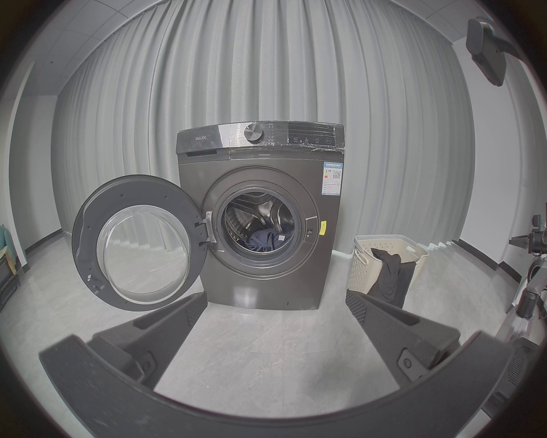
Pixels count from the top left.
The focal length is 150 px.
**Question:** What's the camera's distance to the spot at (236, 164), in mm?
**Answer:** ~465 millimeters

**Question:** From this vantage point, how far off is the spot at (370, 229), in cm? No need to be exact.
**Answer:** ~109 centimeters

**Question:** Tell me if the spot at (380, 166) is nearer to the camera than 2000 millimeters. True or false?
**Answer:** True

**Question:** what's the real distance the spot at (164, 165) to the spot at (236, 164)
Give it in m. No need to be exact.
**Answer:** ~0.92 meters

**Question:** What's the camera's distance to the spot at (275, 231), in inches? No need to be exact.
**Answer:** ~33 inches

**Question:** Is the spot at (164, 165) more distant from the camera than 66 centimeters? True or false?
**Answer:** True

